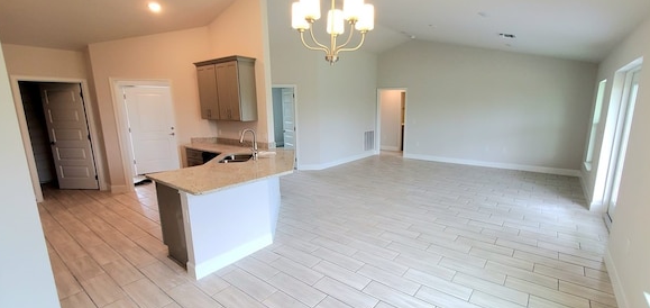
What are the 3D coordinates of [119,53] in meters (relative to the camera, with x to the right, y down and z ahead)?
(-3.29, -1.61, 5.00)

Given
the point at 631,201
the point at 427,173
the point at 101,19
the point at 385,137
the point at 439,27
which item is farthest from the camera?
the point at 385,137

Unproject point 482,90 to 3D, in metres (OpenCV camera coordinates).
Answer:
(3.72, -1.49, 6.90)

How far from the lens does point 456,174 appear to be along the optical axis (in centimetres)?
637

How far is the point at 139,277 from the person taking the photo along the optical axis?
2813 mm

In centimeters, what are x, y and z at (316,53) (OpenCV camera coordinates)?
(-18, -220, 662)

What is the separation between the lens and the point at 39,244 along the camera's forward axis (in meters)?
1.96

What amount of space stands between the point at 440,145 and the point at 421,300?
19.8 ft

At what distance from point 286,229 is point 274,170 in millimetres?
1014

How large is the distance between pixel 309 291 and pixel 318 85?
16.5 ft

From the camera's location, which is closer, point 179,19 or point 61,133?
point 179,19

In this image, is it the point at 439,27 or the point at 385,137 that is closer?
the point at 439,27

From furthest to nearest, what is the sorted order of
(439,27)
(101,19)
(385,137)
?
(385,137) > (439,27) > (101,19)

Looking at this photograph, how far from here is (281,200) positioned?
4.87m

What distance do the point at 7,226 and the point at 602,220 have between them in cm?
588

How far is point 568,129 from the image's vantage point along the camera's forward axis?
6048mm

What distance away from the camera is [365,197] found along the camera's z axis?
4.96 metres

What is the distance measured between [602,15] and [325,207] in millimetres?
3859

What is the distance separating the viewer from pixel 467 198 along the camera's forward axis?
188 inches

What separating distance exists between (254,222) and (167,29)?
148 inches

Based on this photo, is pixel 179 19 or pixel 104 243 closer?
pixel 104 243

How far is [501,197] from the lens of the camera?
15.8ft

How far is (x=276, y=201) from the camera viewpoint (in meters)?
4.31
